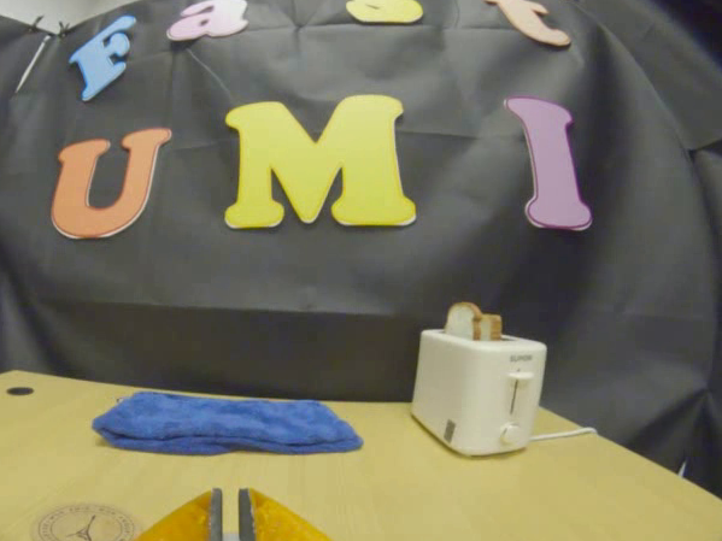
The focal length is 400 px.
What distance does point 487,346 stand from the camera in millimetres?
453

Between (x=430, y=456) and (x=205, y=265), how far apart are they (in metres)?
0.533

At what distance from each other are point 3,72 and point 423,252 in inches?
49.84

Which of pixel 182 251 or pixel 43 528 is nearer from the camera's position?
pixel 43 528

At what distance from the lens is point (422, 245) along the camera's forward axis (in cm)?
68.4

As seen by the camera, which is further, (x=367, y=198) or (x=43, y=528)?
(x=367, y=198)

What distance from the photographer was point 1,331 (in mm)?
619

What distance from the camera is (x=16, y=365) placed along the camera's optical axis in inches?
24.28

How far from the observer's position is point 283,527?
0.099 meters

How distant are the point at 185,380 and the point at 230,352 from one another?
0.378ft

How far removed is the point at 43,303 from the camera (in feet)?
2.101

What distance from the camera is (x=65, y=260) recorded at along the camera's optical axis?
66.5cm

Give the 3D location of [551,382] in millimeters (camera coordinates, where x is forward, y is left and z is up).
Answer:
(670, -392, -220)

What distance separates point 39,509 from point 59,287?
0.637 meters

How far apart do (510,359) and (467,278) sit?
25.6 cm

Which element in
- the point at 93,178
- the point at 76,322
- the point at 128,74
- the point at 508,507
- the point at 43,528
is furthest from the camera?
the point at 128,74

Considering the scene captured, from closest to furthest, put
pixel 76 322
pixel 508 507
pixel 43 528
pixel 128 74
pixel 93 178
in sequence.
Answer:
pixel 43 528
pixel 508 507
pixel 76 322
pixel 93 178
pixel 128 74

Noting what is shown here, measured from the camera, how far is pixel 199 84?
77.8 centimetres

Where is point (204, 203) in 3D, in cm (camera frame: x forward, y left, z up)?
(70.5, 29.7, 15.8)

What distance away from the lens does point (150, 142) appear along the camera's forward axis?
2.420 feet

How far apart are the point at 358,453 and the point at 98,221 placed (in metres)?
0.736

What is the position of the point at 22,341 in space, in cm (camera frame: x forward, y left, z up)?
(62.9, 77.4, -16.9)

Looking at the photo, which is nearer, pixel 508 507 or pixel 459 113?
pixel 508 507
